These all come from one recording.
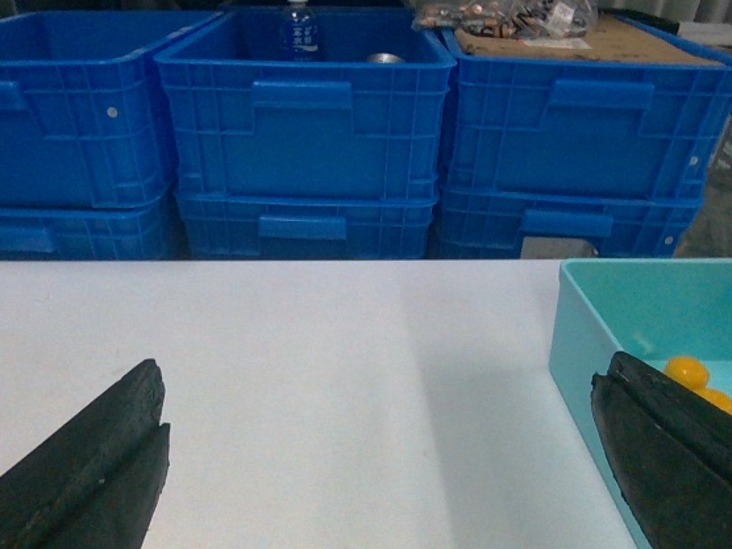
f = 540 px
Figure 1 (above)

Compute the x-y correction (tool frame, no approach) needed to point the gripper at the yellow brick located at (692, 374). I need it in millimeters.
right 235 millimetres and down 192 millimetres
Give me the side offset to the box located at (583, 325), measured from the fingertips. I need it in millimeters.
right 163 millimetres
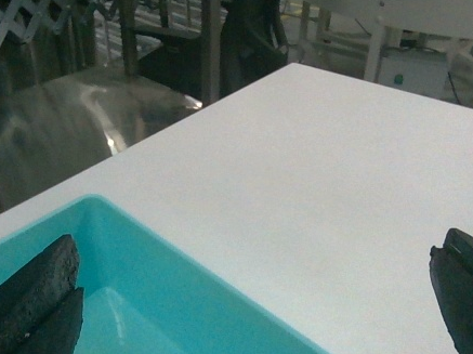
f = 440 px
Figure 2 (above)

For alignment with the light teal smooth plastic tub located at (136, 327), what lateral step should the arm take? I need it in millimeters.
left 79 millimetres
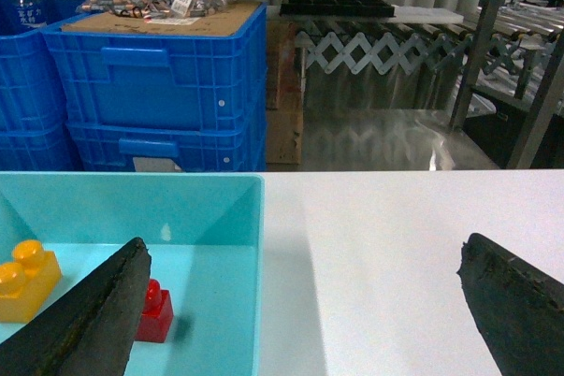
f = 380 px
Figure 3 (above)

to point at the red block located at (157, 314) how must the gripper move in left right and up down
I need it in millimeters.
left 109 millimetres and down 211 millimetres
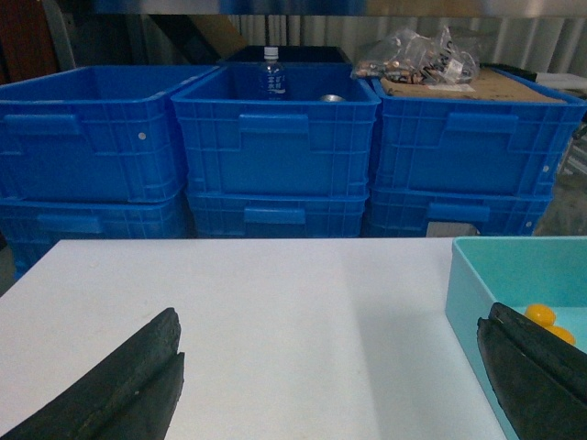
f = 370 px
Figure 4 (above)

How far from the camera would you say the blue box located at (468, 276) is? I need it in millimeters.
about 377 millimetres
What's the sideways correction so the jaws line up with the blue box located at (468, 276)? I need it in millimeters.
right 161 millimetres
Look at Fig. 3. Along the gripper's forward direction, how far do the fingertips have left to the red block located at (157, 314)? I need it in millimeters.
about 138 millimetres
